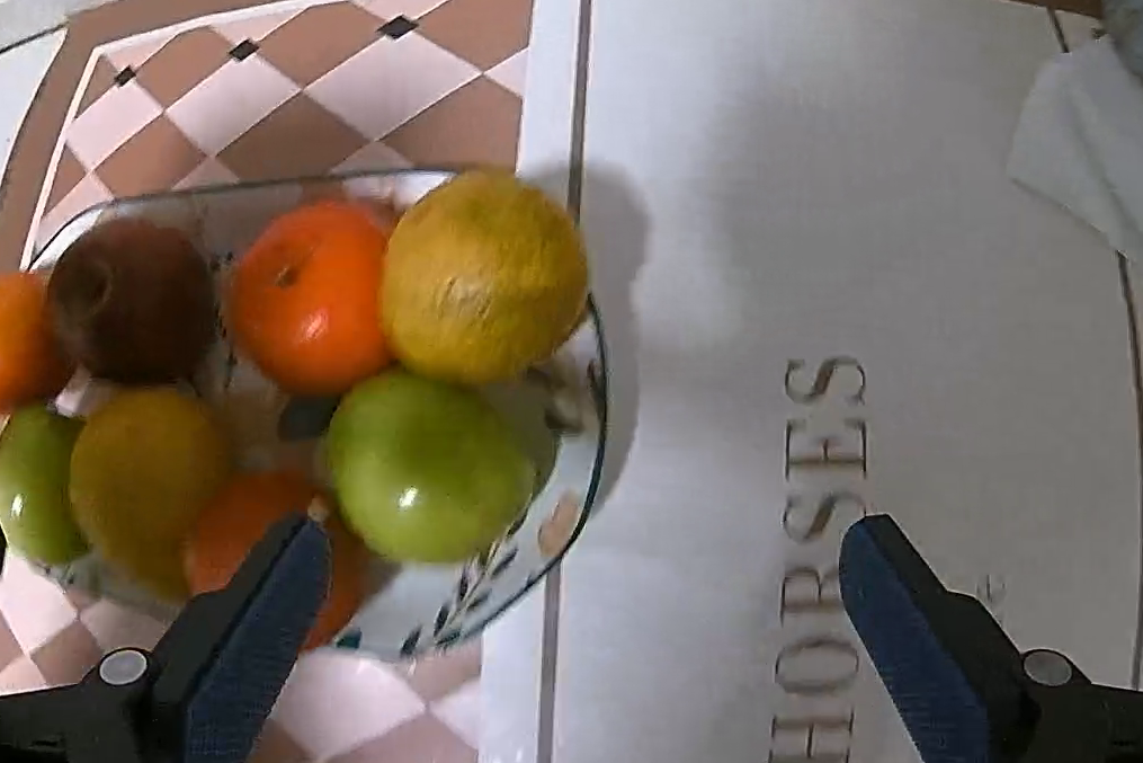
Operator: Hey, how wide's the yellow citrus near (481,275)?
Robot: 5.4 cm
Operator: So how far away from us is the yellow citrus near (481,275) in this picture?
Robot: 16.5 cm
